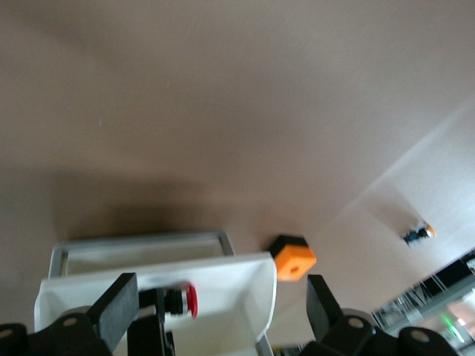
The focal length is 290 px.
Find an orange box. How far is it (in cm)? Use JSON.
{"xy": [292, 257], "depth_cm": 58.3}
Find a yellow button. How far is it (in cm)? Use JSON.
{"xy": [417, 235], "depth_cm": 78.9}
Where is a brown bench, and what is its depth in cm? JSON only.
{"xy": [223, 97], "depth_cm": 36.9}
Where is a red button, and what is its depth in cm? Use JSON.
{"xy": [191, 300], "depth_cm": 34.8}
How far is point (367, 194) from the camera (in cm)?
61.4
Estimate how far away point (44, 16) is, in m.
0.26
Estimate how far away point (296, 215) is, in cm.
59.1
